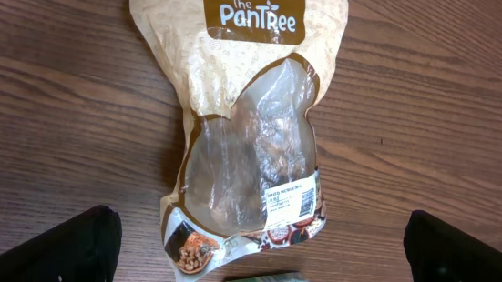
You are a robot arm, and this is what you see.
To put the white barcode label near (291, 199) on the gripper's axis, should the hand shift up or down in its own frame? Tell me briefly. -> The gripper should go down.
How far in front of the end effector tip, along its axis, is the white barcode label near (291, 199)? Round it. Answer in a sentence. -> Measured along the approach axis, the fingertips are short of the white barcode label near (291, 199) by 10 centimetres.
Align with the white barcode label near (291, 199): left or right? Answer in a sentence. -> To reach the white barcode label near (291, 199), the hand has to go right.
